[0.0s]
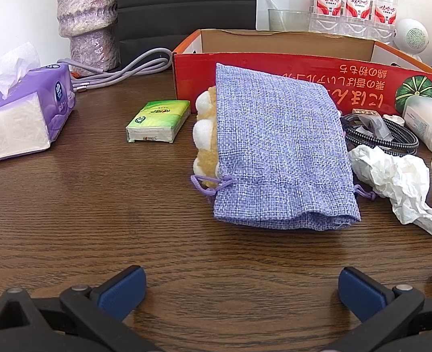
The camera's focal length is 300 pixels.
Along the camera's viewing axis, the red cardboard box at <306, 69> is 30cm out.
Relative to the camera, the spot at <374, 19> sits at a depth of 49cm.
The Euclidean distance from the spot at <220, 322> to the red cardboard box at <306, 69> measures 26cm.
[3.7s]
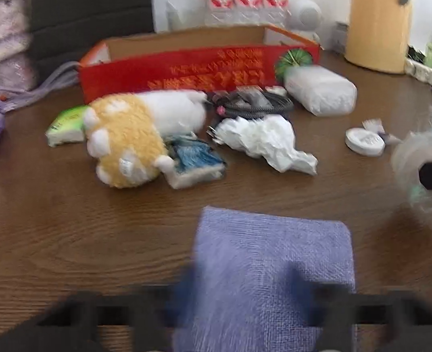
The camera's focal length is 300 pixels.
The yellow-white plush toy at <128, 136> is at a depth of 21cm.
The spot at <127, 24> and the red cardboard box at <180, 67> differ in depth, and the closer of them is the red cardboard box at <180, 67>.
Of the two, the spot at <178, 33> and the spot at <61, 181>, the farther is the spot at <178, 33>.
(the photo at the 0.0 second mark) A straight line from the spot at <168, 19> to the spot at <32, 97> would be 32cm long.
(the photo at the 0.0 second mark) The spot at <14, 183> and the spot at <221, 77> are 22cm apart.
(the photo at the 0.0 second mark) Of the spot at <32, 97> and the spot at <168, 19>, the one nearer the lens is the spot at <32, 97>.
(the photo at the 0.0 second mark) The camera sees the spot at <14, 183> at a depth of 25cm.
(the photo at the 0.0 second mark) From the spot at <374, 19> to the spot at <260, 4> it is 24cm.
